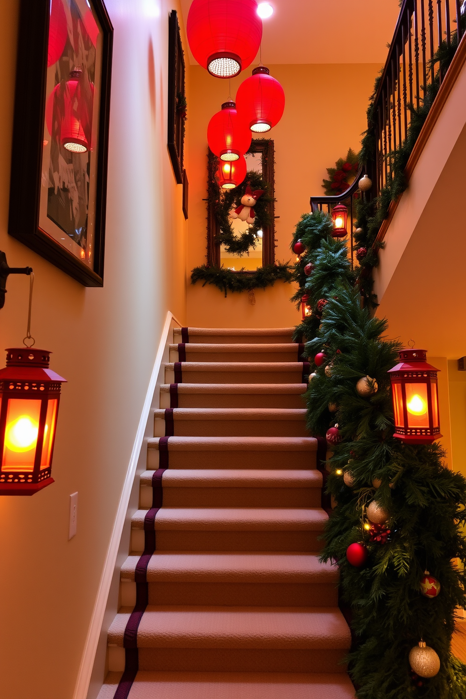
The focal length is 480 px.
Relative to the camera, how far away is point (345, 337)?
7.07ft

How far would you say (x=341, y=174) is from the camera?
18.4 feet

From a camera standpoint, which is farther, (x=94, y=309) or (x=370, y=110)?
(x=370, y=110)

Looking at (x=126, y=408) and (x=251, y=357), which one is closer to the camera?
(x=126, y=408)

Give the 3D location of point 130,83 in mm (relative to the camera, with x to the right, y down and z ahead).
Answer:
(-509, -1326, 2416)

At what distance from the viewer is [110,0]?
77.5 inches

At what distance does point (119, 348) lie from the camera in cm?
214

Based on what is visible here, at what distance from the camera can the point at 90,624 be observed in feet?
5.48

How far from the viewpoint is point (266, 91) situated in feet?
11.5

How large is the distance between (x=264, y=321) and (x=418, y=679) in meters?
4.22

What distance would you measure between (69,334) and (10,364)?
64 cm

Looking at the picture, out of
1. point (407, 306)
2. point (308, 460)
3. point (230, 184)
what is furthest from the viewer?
point (230, 184)

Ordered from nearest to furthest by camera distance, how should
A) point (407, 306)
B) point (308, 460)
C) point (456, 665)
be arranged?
point (456, 665) → point (308, 460) → point (407, 306)

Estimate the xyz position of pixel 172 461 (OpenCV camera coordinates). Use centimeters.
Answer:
(-34, 63, 273)

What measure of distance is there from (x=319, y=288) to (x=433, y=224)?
768 mm

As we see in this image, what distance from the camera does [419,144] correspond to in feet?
7.64

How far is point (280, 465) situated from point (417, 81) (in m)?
2.16

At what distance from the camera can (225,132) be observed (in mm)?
4145

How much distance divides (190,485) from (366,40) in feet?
18.6

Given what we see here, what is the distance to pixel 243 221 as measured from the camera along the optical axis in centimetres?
561

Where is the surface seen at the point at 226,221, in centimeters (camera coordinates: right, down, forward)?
(-7, -148, 559)

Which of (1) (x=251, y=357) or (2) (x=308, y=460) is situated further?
(1) (x=251, y=357)

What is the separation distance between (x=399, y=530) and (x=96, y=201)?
1.54 metres
